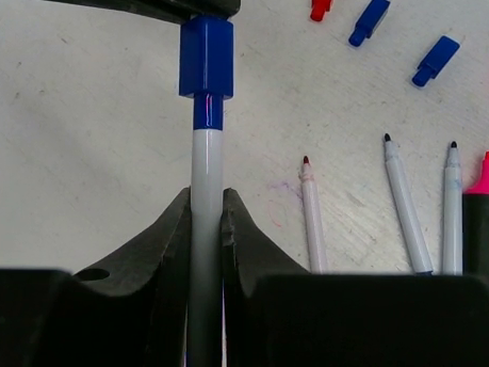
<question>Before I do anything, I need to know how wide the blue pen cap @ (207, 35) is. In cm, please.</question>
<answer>About 1.6cm</answer>
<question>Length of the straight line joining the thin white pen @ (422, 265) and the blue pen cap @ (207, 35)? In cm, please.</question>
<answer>About 18.9cm</answer>
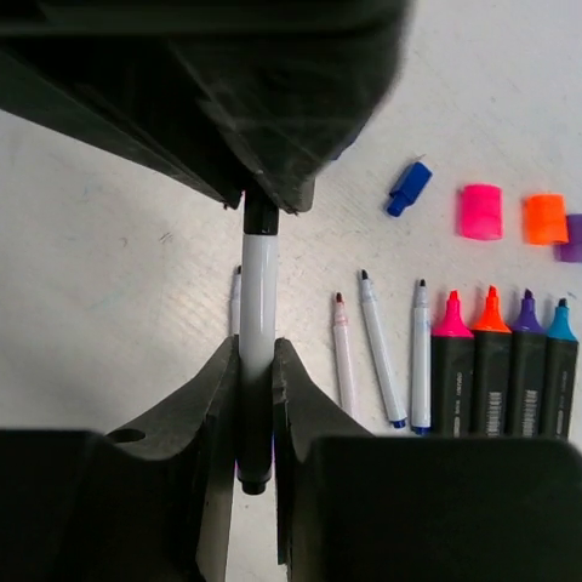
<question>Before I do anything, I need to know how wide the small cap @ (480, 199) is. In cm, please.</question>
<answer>About 2.4cm</answer>
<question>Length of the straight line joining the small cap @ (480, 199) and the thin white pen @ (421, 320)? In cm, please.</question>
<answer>About 8.3cm</answer>
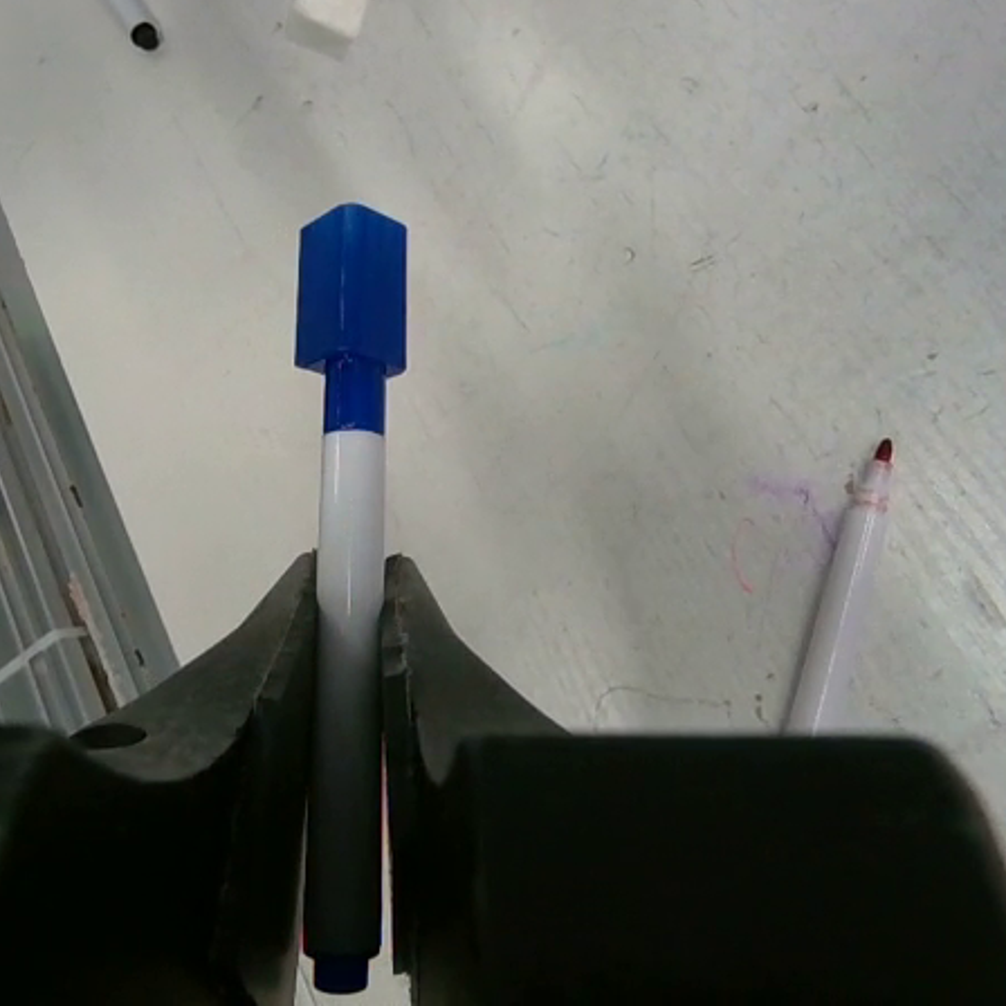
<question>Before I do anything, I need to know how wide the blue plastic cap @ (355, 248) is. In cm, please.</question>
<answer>About 1.5cm</answer>
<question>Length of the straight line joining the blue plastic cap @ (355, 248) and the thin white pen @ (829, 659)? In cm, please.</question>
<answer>About 15.0cm</answer>
